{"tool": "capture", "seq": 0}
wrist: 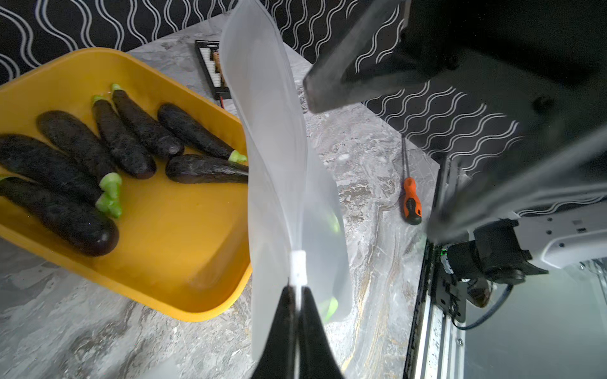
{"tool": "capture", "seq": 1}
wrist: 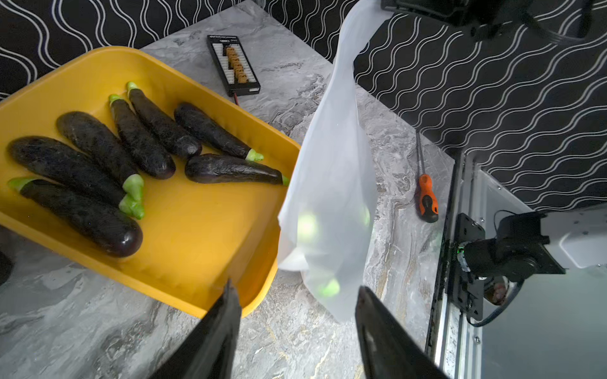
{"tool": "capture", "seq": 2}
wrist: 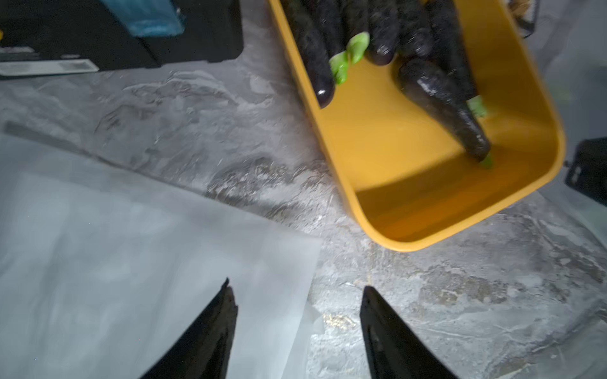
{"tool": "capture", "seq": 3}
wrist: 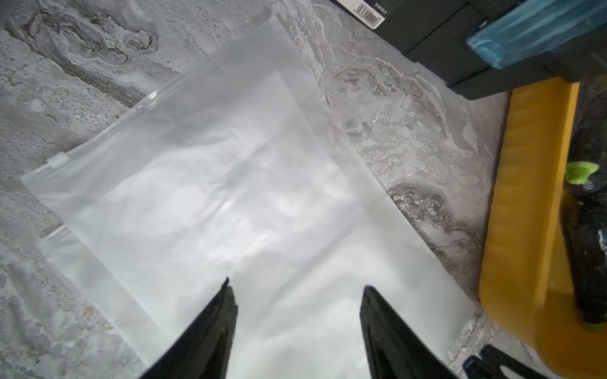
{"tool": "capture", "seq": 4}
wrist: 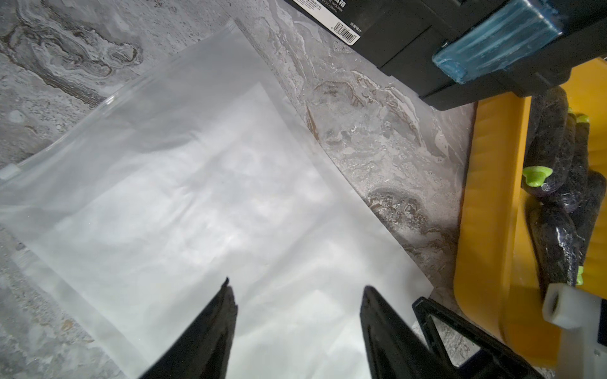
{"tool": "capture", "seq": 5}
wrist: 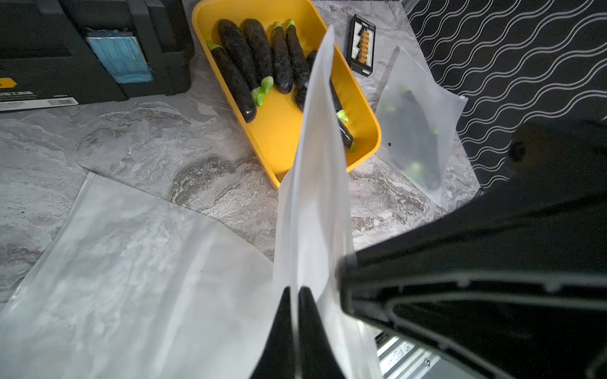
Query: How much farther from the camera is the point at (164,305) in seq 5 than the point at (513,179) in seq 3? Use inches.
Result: 2.3 inches
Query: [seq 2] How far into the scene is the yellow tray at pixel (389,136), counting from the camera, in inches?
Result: 10.8 inches
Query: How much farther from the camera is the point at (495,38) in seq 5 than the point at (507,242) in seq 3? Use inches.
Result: 10.9 inches
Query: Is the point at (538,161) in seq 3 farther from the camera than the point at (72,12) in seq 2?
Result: yep
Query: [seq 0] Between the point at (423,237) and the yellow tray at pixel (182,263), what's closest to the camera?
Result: the yellow tray at pixel (182,263)
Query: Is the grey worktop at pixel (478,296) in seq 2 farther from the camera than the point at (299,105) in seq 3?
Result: yep
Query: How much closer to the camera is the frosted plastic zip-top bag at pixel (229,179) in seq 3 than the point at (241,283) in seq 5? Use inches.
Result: 5.7 inches
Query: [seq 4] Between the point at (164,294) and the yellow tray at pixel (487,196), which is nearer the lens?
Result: the point at (164,294)
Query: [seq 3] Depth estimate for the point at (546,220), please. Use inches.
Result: 8.6 inches
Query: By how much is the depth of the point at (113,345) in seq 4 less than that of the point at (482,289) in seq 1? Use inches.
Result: 9.7 inches
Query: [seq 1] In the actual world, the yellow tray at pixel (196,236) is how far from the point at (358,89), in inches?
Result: 19.9 inches
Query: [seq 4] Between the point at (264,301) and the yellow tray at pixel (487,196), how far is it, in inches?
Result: 11.1 inches
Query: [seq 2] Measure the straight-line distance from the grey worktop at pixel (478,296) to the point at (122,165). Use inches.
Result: 17.4 inches
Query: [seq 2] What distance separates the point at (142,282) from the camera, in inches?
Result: 8.6 inches
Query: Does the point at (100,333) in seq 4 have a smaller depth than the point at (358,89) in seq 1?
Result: yep
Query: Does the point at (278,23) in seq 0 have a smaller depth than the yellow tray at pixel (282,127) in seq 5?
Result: nope
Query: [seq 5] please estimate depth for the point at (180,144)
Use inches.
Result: 13.8 inches
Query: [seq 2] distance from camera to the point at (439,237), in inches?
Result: 7.8 inches
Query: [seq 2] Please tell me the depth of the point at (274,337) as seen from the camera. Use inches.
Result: 9.3 inches
